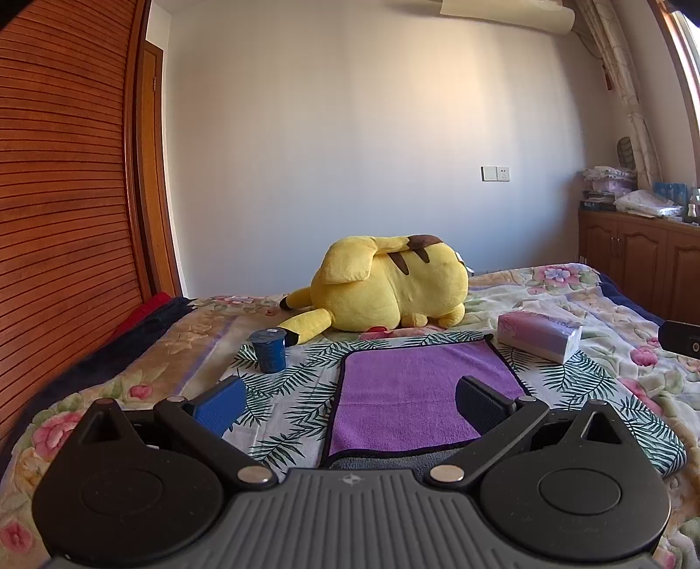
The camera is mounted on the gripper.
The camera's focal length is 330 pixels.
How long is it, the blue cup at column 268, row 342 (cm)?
8.1
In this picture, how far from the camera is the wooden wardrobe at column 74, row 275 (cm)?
54.1
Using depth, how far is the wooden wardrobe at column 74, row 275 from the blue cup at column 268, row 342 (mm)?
513
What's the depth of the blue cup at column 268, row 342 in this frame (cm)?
54.9
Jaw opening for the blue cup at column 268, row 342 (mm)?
54
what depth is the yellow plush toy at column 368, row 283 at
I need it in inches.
29.1
